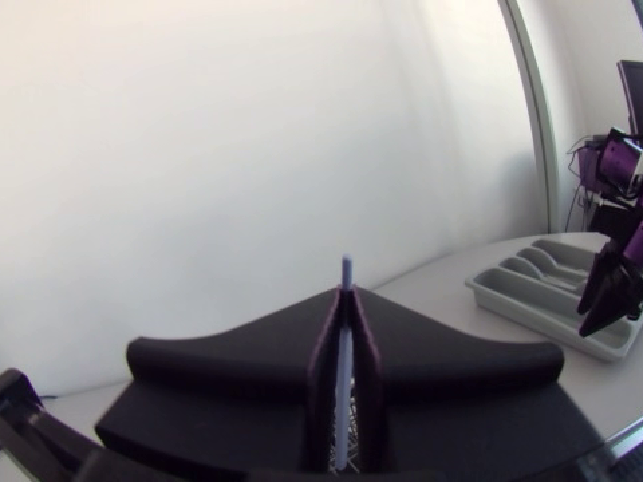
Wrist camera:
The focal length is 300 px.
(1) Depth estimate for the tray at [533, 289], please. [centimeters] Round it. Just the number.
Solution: 47
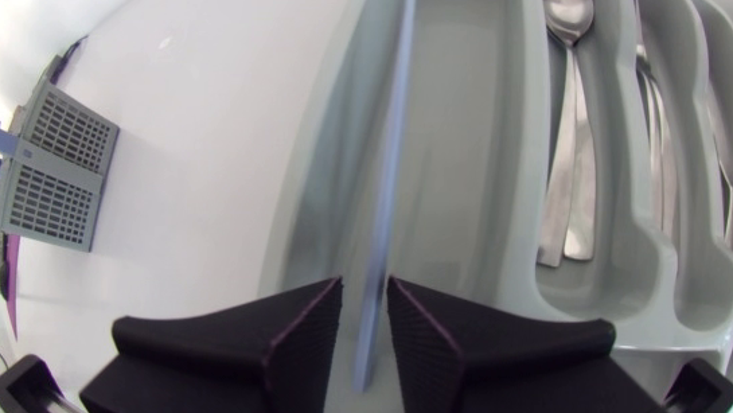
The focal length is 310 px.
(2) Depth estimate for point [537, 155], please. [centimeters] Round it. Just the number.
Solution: 9
